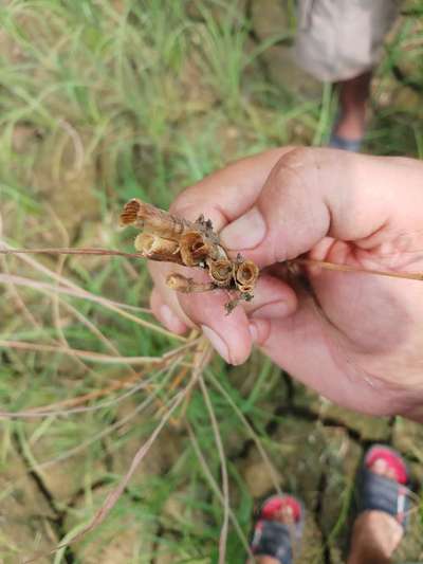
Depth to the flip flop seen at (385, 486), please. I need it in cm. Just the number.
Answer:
149.7
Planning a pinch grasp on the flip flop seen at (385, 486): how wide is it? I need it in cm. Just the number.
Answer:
9.6
